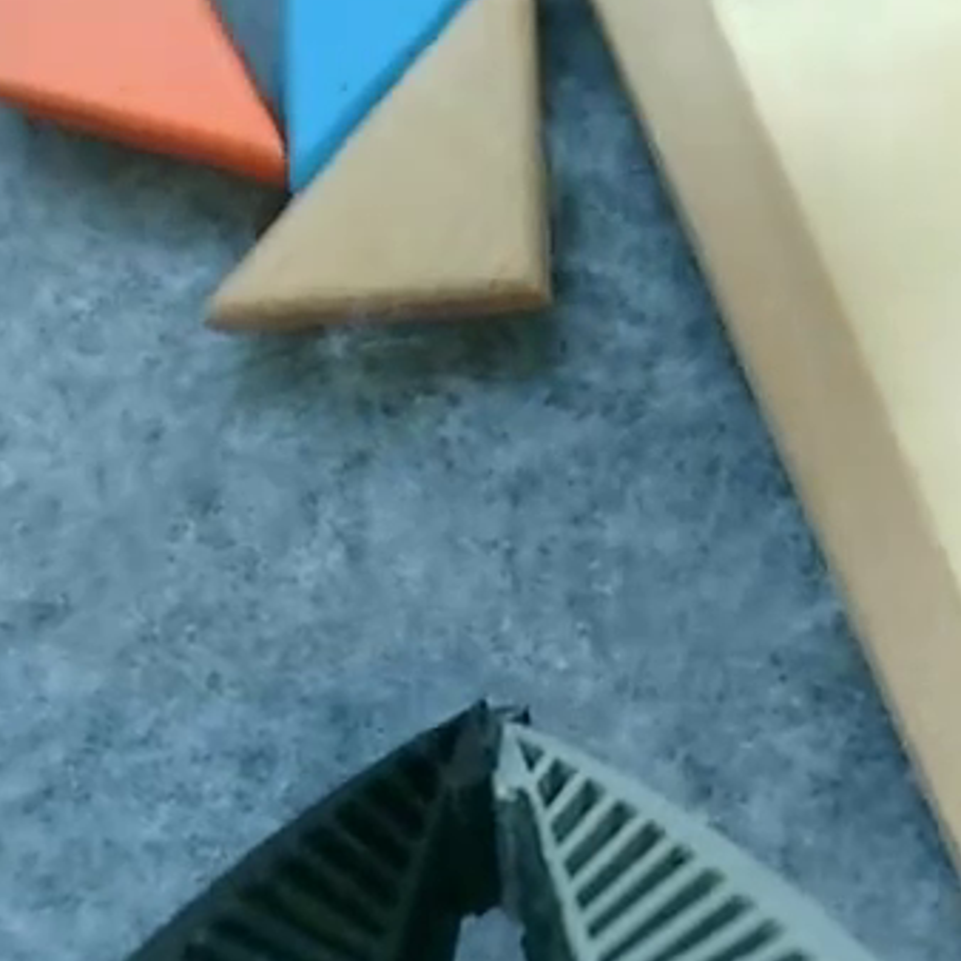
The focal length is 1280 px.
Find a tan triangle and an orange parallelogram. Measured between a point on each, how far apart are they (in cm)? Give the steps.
Tan triangle: at (419, 223), depth ≈ 12.8 cm
Orange parallelogram: at (78, 15), depth ≈ 13.3 cm
Difference across the image ≈ 4.2 cm
Depth difference = 13.3 − 12.8 = 0.5 cm
Total distance = √(difference across the image² + depth difference²) = √(4.2² + 0.5²) = 4.2 cm
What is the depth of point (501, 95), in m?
0.128
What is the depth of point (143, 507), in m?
0.139
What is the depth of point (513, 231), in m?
0.127
